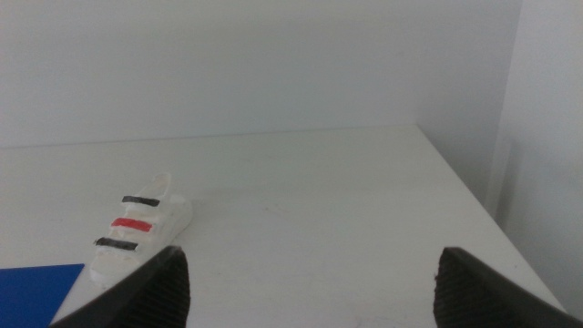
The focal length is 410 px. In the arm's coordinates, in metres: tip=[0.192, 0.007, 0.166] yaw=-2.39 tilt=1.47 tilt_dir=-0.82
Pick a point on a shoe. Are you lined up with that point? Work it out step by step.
Shoe: at (141, 230)
Going straight down, the gripper lands: below the image
Gap right in the image ≈ -0.148 m
Gap up in the image ≈ 0.221 m
Image right, in the arm's axes = (cos(yaw), sin(yaw)) = (cos(-2.39), sin(-2.39)) = (-0.731, -0.683)
Image up, in the arm's axes = (-sin(yaw), cos(yaw)) = (0.683, -0.731)
Move = gap right * image right + gap up * image up = -0.148 * (-0.731, -0.683) + 0.221 * (0.683, -0.731) = (0.259, -0.060) m
Target = tip + move = (0.192, 0.007) + (0.259, -0.060) = (0.451, -0.053) m
Length of the move = sqrt(0.259^2 + (-0.060)^2) = 0.266 m
Lined up (within 0.02 m)? 0.266 >= 0.02, so no
